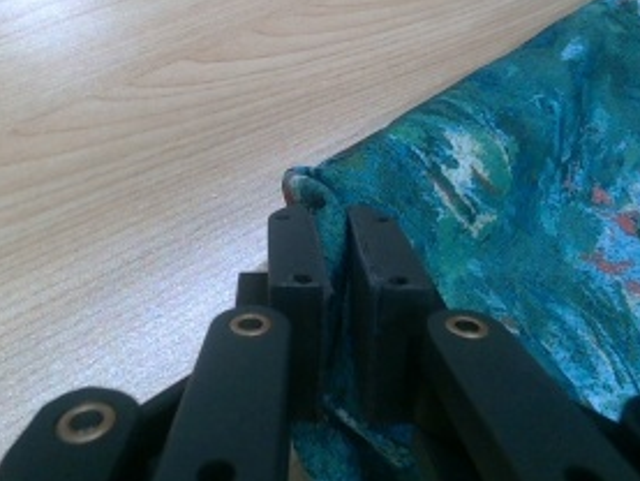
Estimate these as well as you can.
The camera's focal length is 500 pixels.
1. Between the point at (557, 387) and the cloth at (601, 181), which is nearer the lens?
It looks like the point at (557, 387) is nearer.
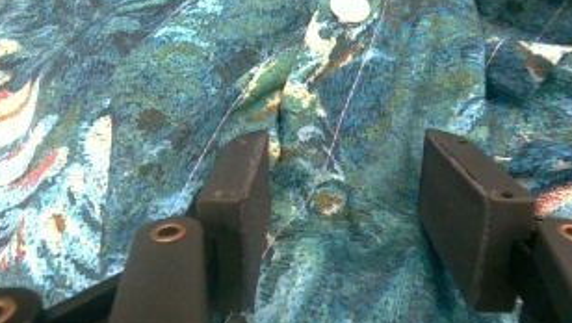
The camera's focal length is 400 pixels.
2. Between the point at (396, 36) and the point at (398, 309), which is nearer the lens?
It looks like the point at (398, 309) is nearer.
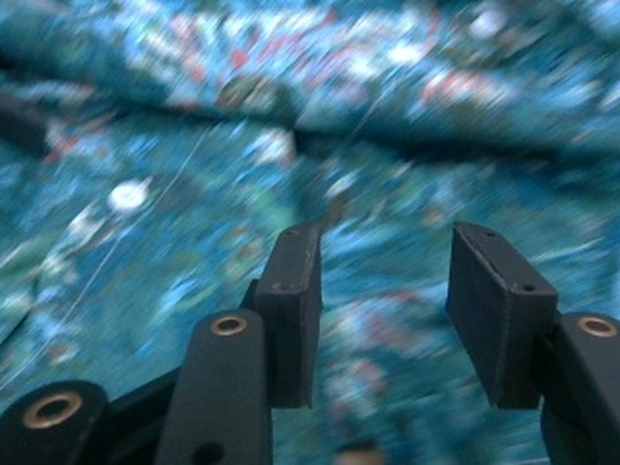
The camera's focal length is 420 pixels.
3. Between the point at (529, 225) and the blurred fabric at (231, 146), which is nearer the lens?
It looks like the point at (529, 225) is nearer.
